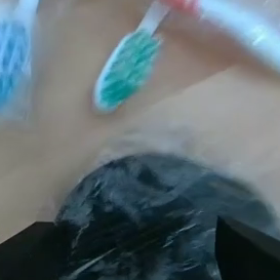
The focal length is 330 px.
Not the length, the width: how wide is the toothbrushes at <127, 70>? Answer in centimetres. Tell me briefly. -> 1.5 cm
